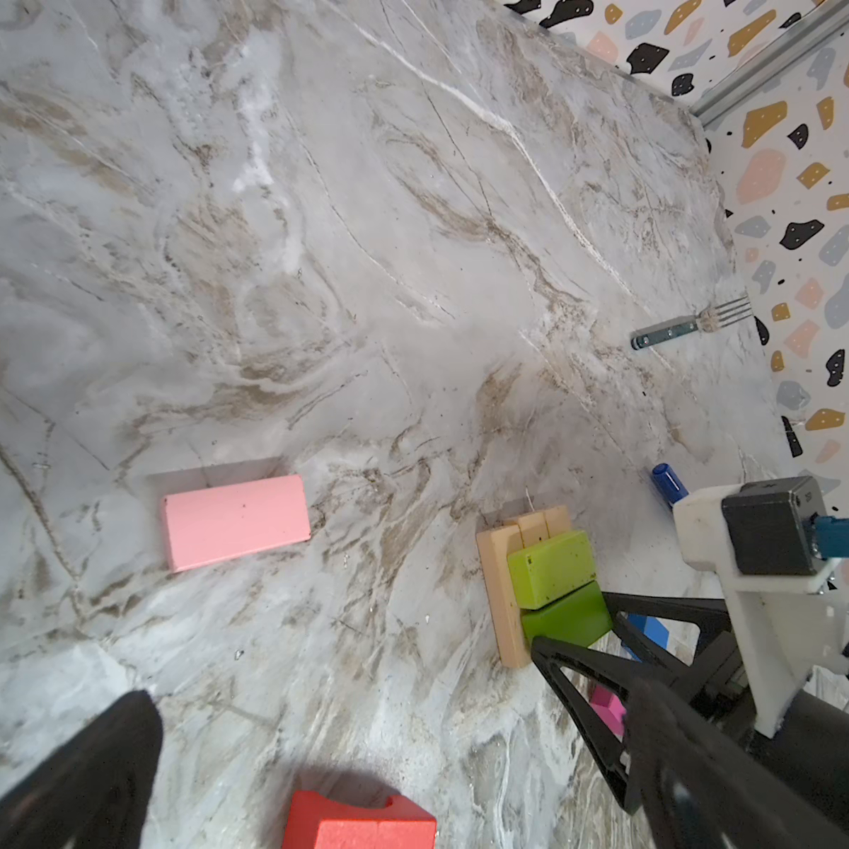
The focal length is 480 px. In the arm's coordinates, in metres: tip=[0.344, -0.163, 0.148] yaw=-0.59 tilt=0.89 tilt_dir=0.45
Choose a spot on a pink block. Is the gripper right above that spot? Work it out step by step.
Pink block: at (222, 523)
Going straight down, the gripper lands at: (219, 650)
Offset right in the image ≈ -0.007 m
Offset up in the image ≈ 0.050 m
Image right, in the arm's axes = (cos(yaw), sin(yaw)) = (cos(-0.59), sin(-0.59)) = (0.831, -0.556)
Image up, in the arm's axes = (-sin(yaw), cos(yaw)) = (0.556, 0.831)
Move = offset right × image right + offset up × image up = -0.007 × (0.831, -0.556) + 0.050 × (0.556, 0.831) = (0.022, 0.045) m
Target = tip + move = (0.344, -0.163) + (0.022, 0.045) = (0.366, -0.118) m
Distance to move = √(0.022² + 0.045²) = 0.050 m
Lined up (within 0.02 m)? 0.050 ≥ 0.02, so no
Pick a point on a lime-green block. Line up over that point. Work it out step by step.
Lime-green block: at (552, 567)
Going straight down, the gripper lands at: (219, 650)
Offset right in the image ≈ 0.181 m
Offset up in the image ≈ 0.035 m
Image right, in the arm's axes = (cos(yaw), sin(yaw)) = (cos(-0.59), sin(-0.59)) = (0.831, -0.556)
Image up, in the arm's axes = (-sin(yaw), cos(yaw)) = (0.556, 0.831)
Move = offset right × image right + offset up × image up = 0.181 × (0.831, -0.556) + 0.035 × (0.556, 0.831) = (0.170, -0.072) m
Target = tip + move = (0.344, -0.163) + (0.170, -0.072) = (0.514, -0.235) m
Distance to move = √(0.170² + (-0.072)²) = 0.185 m
Lined up to begin with (within 0.02 m)? 0.185 ≥ 0.02, so no
